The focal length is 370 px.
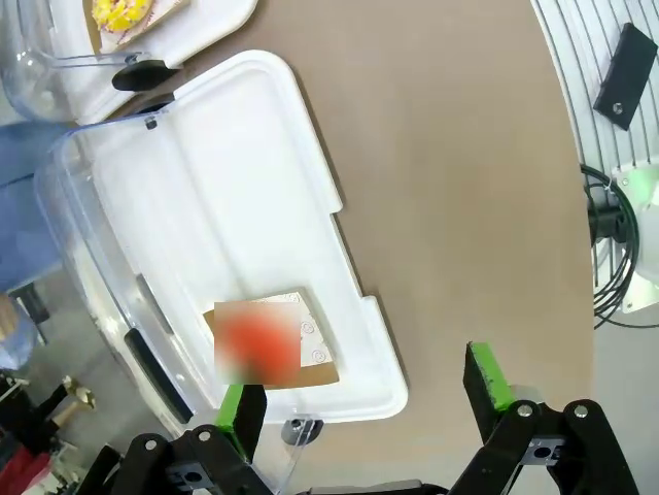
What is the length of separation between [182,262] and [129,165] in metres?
0.142

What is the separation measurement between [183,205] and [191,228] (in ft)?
0.095

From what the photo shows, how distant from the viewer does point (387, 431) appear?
1.627 feet

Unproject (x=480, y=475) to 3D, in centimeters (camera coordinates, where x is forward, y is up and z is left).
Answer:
(6.8, -5.0, -3.4)

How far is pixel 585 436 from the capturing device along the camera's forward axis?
72 mm

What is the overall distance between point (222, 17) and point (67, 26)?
0.276m

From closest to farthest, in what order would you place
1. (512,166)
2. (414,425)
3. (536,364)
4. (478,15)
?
1. (478,15)
2. (512,166)
3. (536,364)
4. (414,425)

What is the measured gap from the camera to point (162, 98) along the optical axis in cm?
34.1

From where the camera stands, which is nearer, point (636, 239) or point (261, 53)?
point (261, 53)

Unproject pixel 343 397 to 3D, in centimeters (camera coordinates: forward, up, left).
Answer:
(46.7, -19.0, -1.9)

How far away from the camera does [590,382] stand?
0.390 m

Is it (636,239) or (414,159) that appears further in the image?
(636,239)

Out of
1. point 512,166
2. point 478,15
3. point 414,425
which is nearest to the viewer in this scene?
point 478,15

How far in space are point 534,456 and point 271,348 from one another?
1.257 feet

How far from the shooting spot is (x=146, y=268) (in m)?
0.462

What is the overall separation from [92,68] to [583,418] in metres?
0.555

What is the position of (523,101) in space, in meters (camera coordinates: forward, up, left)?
(0.297, 0.141, -0.182)

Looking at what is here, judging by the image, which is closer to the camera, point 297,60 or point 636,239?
point 297,60

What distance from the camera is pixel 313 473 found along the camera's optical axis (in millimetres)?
585

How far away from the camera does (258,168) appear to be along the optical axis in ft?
1.245

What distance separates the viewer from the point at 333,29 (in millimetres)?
312

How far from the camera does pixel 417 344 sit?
426 mm

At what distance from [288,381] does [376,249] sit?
20.8 cm
